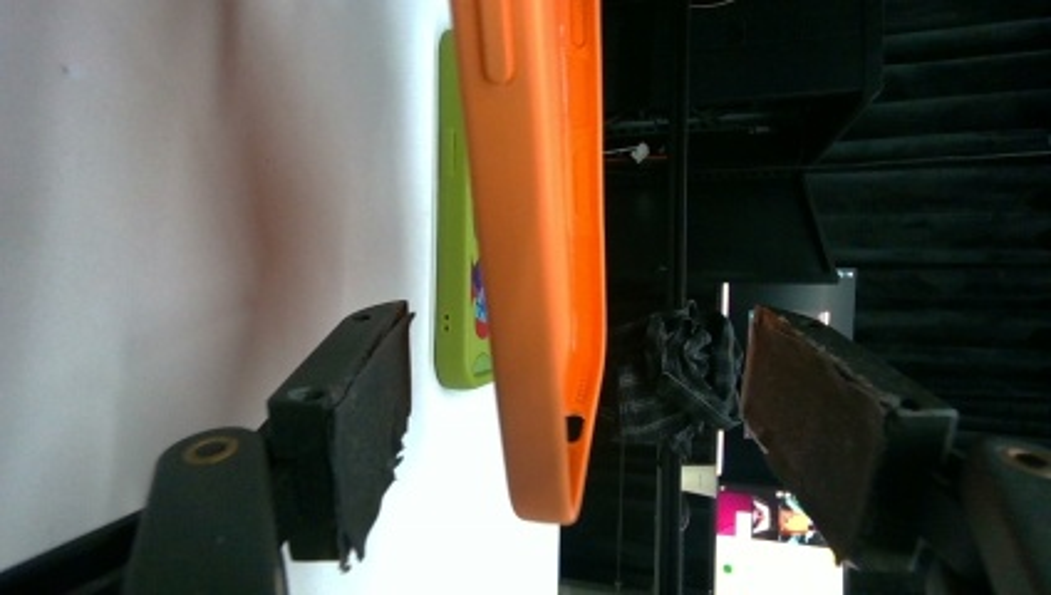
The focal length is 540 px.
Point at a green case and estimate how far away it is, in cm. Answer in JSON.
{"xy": [462, 316], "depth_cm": 21.5}
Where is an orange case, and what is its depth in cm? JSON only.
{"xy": [526, 40], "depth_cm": 6.5}
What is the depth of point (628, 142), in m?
1.580
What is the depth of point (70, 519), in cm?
8.9
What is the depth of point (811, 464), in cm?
8.1
